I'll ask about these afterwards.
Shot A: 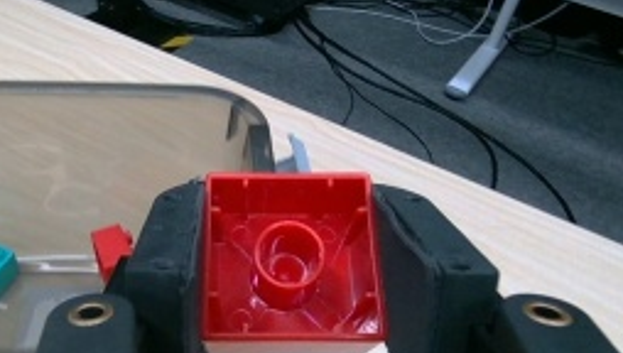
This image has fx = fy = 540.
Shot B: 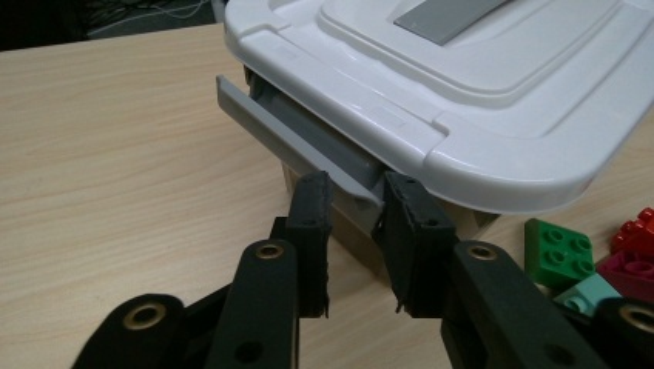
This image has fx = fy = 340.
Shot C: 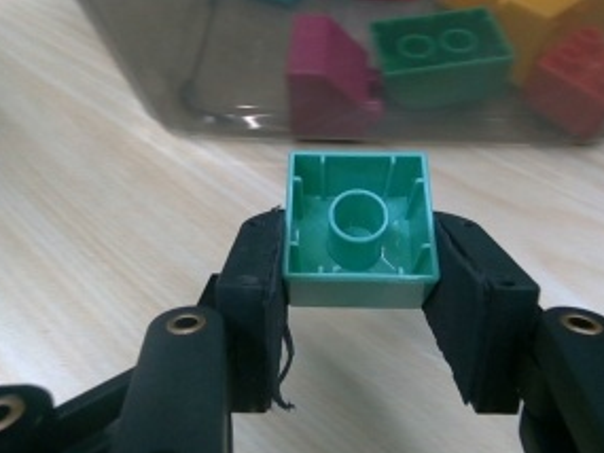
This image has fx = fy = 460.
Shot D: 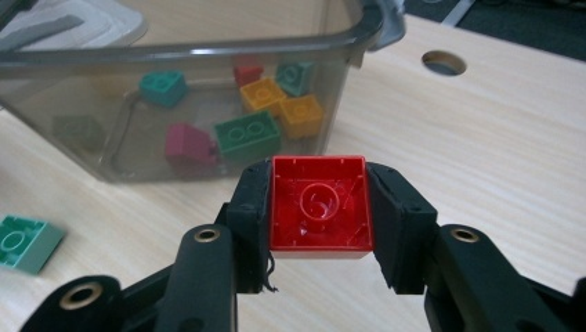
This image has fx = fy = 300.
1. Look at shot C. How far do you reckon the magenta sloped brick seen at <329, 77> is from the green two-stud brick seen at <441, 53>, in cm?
3.6 cm
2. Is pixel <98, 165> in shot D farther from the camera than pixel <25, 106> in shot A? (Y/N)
N
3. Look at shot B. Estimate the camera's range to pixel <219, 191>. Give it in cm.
25.2 cm
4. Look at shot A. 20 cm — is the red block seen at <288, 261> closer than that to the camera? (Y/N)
Y
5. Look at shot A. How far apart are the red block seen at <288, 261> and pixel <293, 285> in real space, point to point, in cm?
0.9 cm
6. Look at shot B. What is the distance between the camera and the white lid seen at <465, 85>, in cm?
12.0 cm
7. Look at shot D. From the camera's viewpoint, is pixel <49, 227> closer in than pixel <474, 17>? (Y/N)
Y
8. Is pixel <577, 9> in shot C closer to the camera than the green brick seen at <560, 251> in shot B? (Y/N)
Y
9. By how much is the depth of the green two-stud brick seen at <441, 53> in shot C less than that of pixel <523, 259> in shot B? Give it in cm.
8.8 cm
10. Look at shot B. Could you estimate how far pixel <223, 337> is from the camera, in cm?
4.9 cm
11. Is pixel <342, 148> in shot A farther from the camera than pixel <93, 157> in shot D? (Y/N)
Y
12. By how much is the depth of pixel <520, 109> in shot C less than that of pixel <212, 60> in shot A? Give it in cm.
153.9 cm
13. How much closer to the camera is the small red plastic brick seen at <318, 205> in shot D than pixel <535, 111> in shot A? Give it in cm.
168.5 cm
